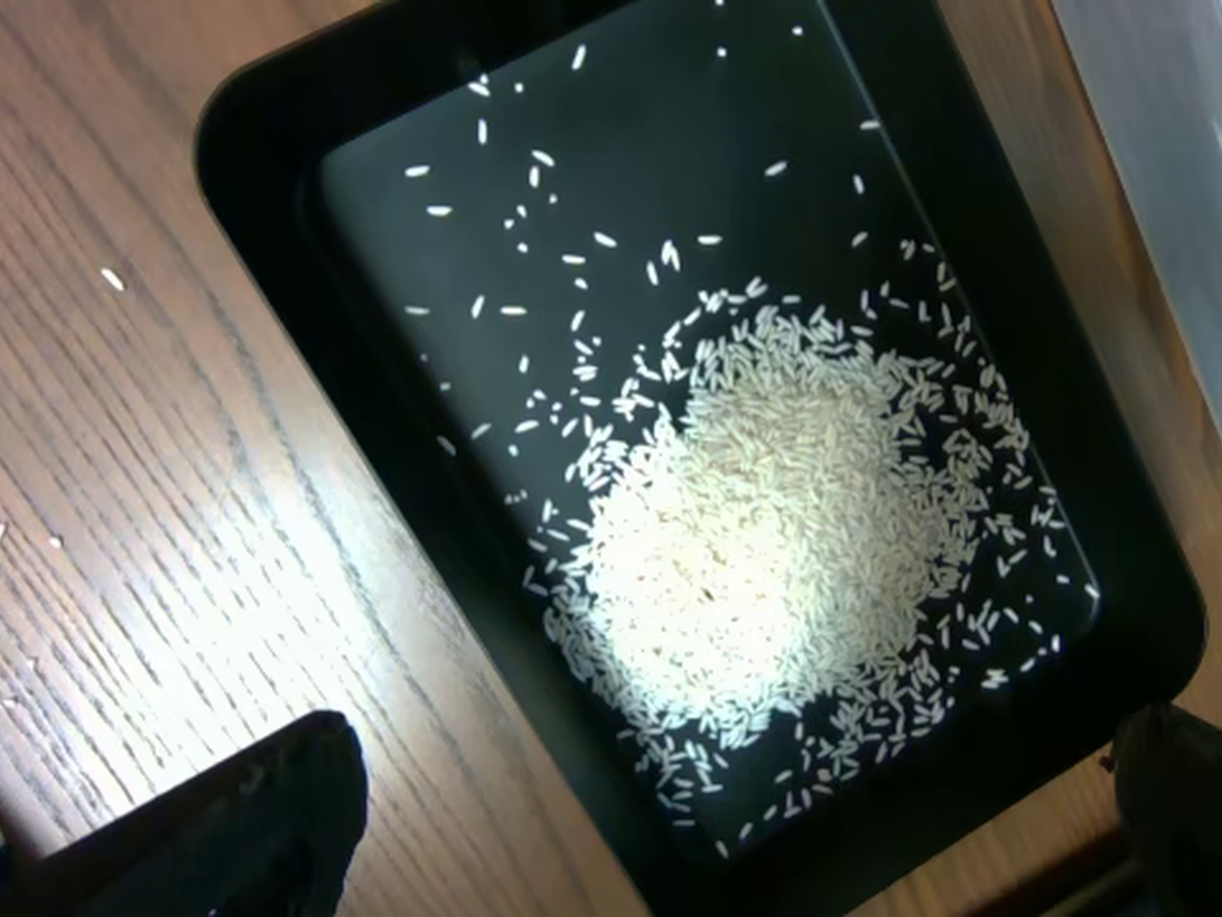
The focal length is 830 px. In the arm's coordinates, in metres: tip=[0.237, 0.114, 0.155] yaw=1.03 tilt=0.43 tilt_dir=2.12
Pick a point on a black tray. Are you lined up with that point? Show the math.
Black tray: pixel (296, 113)
Going straight down, the gripper lands at: (622, 529)
Error right in the picture ≈ -0.084 m
Error up in the picture ≈ 0.112 m
Picture right, in the arm's axes = (cos(yaw), sin(yaw)) = (cos(1.03), sin(1.03)) = (0.515, 0.857)
Picture up, in the arm's axes = (-sin(yaw), cos(yaw)) = (-0.857, 0.515)
Move = error right · picture right + error up · picture up = -0.084 · (0.515, 0.857) + 0.112 · (-0.857, 0.515) = (-0.139, -0.014) m
New position = tip + move = (0.237, 0.114) + (-0.139, -0.014) = (0.098, 0.100) m
Length of the move = √((-0.139)² + (-0.014)²) = 0.140 m
Lined up (within 0.02 m)? 0.140 ≥ 0.02, so no
